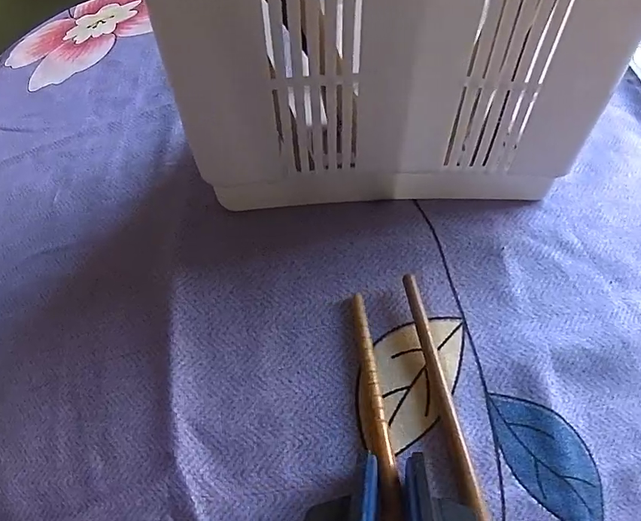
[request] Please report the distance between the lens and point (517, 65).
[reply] About 4.5 in
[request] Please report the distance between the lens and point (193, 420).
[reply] About 5.2 in
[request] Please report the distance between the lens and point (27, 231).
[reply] About 7.2 in
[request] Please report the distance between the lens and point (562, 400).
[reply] About 5.0 in
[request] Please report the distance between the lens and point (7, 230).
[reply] About 7.3 in
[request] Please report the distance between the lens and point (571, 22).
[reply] About 3.9 in
